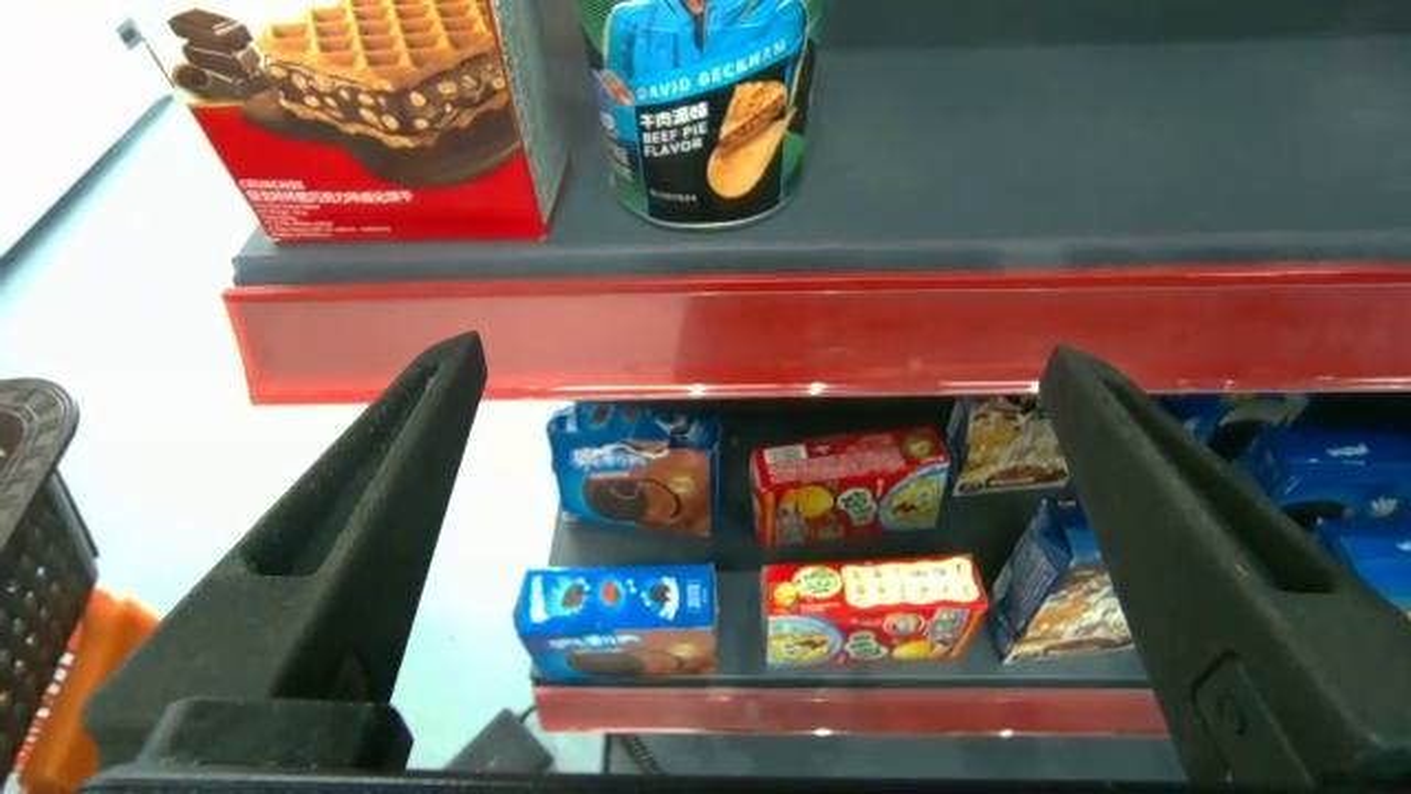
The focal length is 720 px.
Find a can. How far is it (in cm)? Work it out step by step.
Location: (704, 100)
Opposite edges: (600, 113), (803, 113)
Size in pixels = 803 - 600 = 203 px
Actual size ≈ 5.9 cm
Depth = focal length · actual size / size in pixels = 720 · 5.9 / 203 = 20.9 cm
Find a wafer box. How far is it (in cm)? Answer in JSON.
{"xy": [378, 111], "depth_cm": 19.5}
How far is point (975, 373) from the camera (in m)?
0.23
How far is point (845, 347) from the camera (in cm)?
22.5
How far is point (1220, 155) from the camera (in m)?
0.24
